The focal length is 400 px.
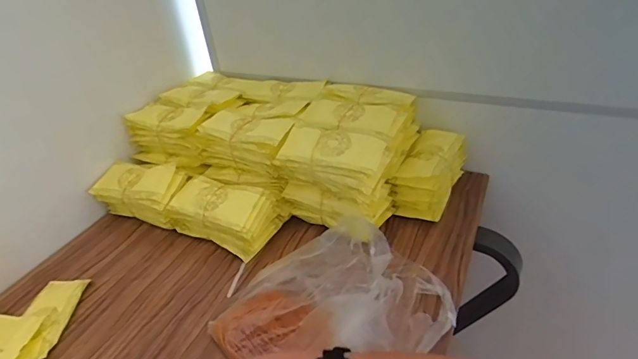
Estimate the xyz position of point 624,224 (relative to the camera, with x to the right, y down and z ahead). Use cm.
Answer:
(83.1, 12.1, 108.1)

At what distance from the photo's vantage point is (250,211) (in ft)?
2.170

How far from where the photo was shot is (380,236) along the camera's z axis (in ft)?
1.999

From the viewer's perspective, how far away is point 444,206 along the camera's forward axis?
0.724 meters

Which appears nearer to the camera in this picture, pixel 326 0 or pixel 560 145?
pixel 326 0

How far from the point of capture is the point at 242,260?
67.0 cm

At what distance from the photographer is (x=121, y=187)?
0.759m

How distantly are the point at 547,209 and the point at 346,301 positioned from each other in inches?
34.83

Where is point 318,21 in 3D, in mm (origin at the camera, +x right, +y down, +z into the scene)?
(-1, -338, 851)

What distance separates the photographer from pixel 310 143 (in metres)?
0.655

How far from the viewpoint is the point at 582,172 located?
3.191ft

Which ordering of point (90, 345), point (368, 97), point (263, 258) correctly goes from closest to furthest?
point (90, 345)
point (263, 258)
point (368, 97)

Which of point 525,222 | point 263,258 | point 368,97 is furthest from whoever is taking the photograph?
point 525,222

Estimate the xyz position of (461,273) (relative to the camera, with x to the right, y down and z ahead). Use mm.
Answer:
(222, 148, 619)

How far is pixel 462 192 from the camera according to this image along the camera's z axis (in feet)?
2.482

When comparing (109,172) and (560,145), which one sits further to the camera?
(560,145)

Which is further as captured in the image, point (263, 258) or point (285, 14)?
point (285, 14)

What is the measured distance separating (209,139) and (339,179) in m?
0.277

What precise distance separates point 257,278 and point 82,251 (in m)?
0.383

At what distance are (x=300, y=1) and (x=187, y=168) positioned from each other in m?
0.425

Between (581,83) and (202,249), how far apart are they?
0.679 m

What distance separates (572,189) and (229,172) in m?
0.889

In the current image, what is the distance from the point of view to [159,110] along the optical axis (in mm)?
833
